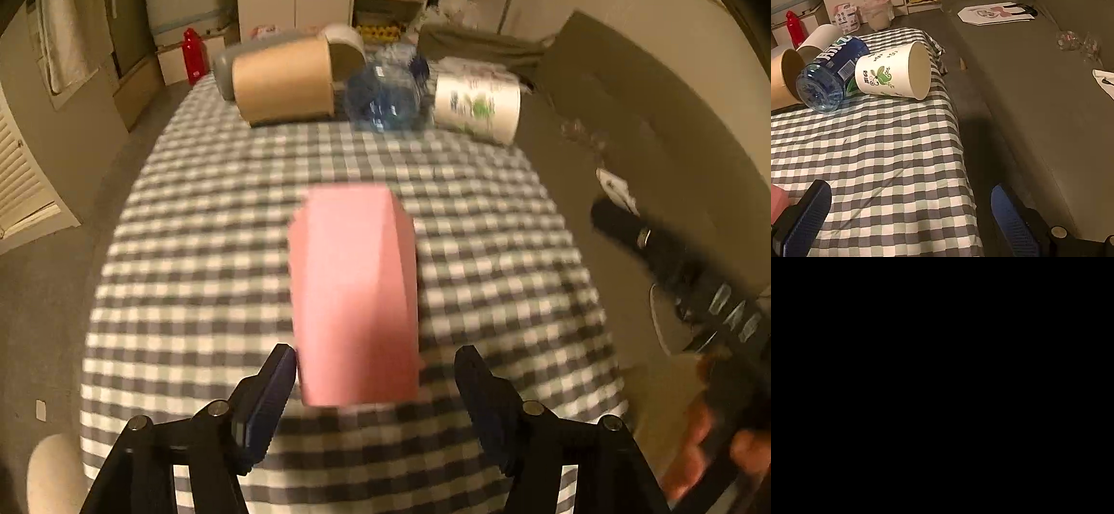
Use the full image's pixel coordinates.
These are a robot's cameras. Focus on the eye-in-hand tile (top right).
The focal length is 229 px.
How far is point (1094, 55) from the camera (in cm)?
60.6
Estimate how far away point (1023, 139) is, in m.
0.484
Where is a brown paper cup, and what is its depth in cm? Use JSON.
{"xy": [774, 85], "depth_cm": 27.4}
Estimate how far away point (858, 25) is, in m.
1.844
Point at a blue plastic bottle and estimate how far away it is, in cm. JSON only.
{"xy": [831, 74], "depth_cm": 26.7}
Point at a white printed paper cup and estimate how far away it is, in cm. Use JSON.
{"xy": [892, 76], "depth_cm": 25.4}
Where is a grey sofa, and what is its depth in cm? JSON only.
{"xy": [1079, 95], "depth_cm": 51.9}
